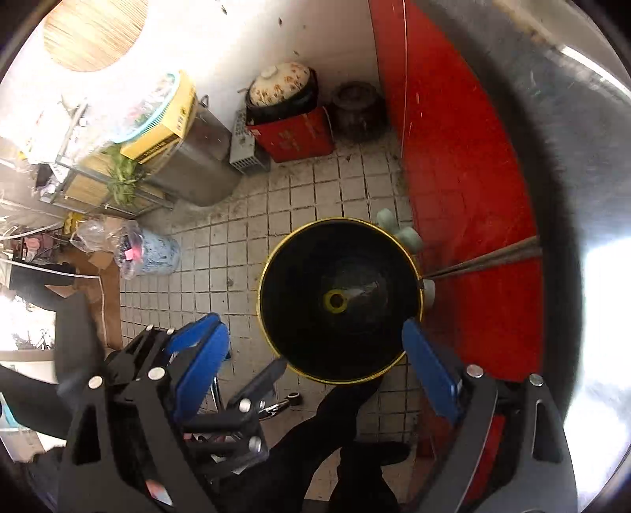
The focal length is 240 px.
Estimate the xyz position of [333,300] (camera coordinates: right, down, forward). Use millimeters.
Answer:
(34, 91, 531)

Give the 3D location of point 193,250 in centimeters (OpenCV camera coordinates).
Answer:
(-58.3, -4.4, 102.9)

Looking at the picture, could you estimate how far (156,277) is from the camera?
3.595 feet

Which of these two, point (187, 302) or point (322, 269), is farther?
point (187, 302)

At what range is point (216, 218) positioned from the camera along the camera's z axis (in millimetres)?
1012

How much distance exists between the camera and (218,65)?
0.618 m

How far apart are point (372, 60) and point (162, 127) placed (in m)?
0.751

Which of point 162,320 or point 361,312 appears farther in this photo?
point 162,320

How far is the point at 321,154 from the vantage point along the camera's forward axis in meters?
0.906

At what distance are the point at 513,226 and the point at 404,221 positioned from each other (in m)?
0.687

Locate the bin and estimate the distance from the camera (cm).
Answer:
[299,332], 44.6 cm

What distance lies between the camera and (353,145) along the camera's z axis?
2.918 feet

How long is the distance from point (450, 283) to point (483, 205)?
7.27 inches

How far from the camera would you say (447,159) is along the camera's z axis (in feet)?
0.931

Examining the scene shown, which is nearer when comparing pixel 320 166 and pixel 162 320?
pixel 320 166

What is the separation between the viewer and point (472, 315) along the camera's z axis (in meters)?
0.253

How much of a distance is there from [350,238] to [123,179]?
814 mm

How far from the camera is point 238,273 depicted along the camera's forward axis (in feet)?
3.098

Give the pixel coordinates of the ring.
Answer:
(334,302)
